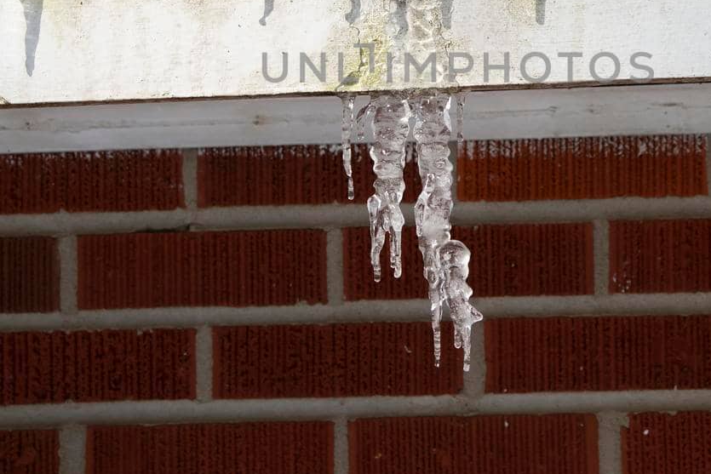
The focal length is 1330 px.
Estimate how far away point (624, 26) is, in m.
0.74
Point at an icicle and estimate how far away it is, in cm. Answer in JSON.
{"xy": [438, 226], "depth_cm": 87.1}
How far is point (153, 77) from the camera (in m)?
0.75
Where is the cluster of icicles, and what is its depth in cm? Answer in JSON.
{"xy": [427, 206], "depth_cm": 86.1}
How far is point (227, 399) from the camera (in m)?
1.06
